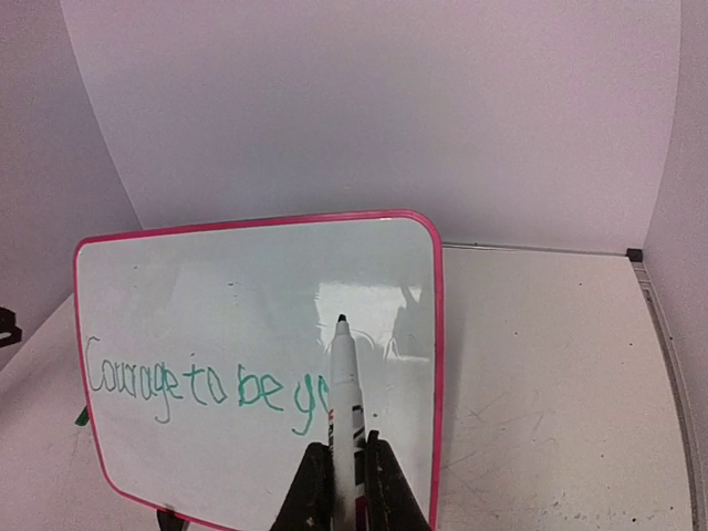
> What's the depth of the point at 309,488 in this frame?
I'd estimate 6.9cm.
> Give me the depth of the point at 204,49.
Its depth is about 55.7cm.
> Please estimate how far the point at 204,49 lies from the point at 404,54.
Roughly 34.6cm in a straight line.
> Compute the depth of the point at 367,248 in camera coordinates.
Somewhere near 25.3cm.
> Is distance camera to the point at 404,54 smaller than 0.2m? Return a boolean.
false
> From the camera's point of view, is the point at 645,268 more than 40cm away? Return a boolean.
true
